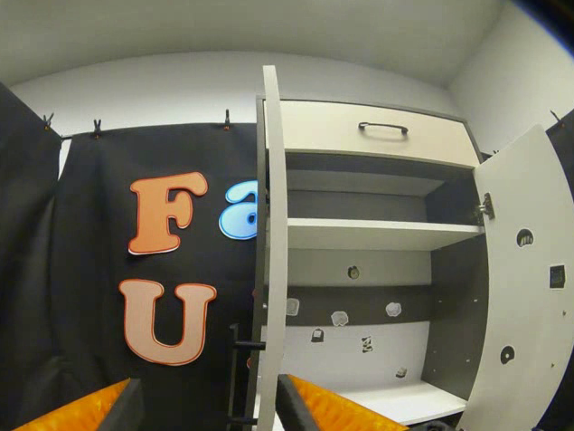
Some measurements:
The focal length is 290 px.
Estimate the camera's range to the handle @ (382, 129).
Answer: 597 millimeters
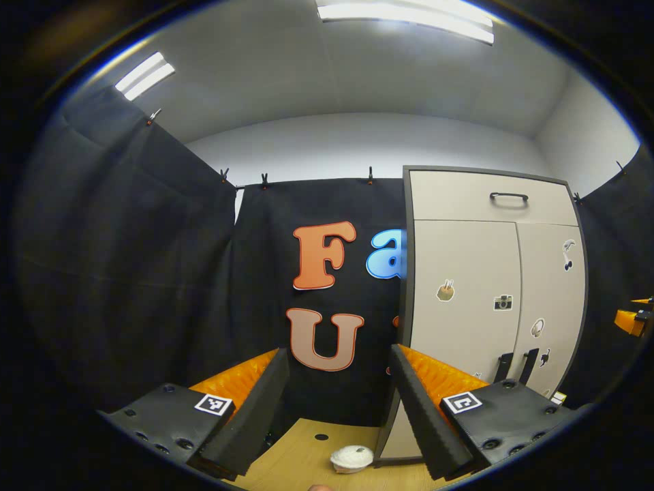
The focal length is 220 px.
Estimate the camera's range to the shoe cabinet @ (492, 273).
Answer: 402 millimeters
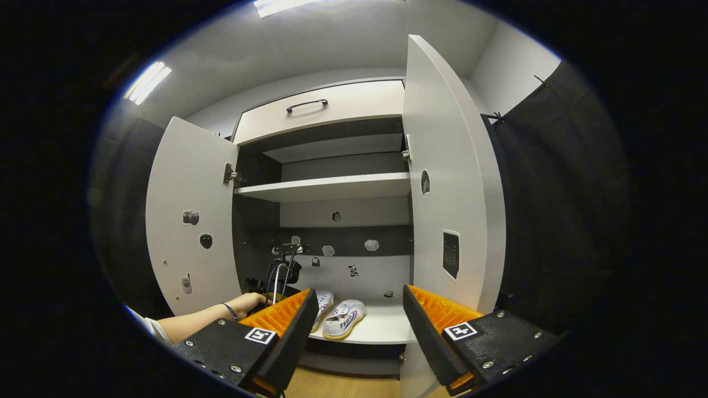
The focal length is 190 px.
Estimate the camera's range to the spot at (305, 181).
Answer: 447 millimeters
